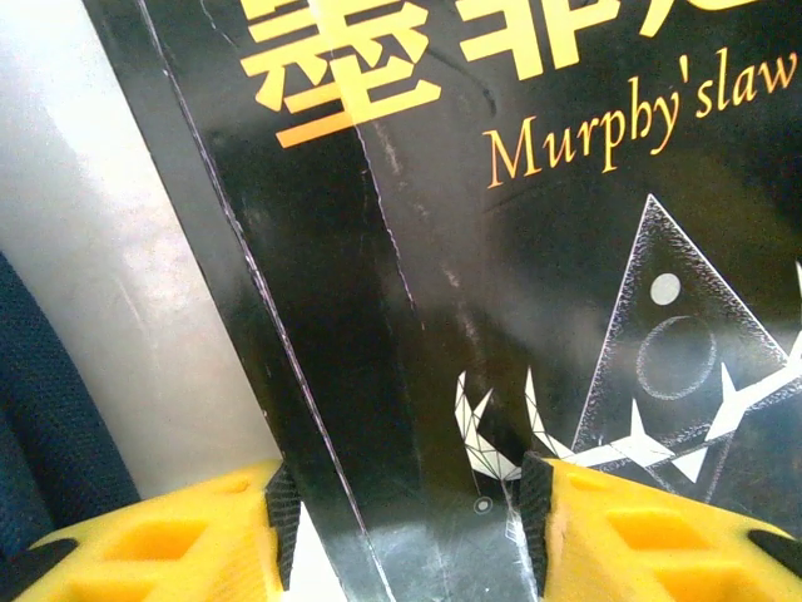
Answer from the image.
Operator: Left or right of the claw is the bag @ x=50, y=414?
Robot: My answer: left.
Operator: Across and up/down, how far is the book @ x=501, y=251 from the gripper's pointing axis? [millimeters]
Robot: You'd move 15 millimeters right and 44 millimeters up.
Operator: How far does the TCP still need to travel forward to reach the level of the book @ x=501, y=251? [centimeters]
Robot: Around 0.7 centimeters to go.
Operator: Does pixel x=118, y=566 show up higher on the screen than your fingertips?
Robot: No.
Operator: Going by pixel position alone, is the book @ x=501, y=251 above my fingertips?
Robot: Yes.
